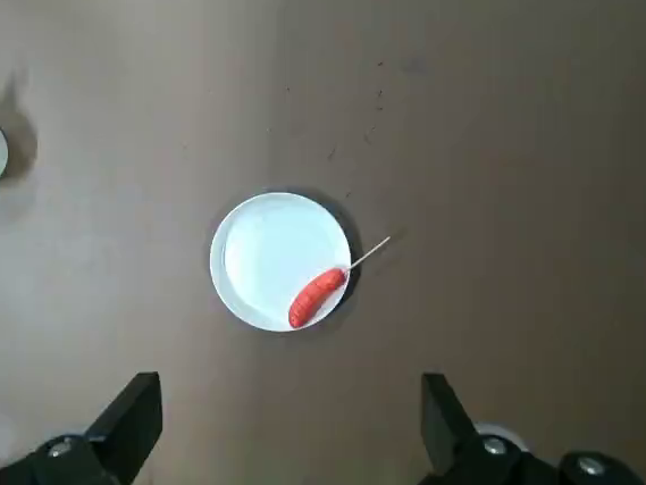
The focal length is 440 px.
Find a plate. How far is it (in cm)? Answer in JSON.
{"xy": [265, 256], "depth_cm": 58.7}
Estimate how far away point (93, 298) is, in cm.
60.5
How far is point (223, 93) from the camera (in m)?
0.569
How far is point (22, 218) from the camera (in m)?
0.595
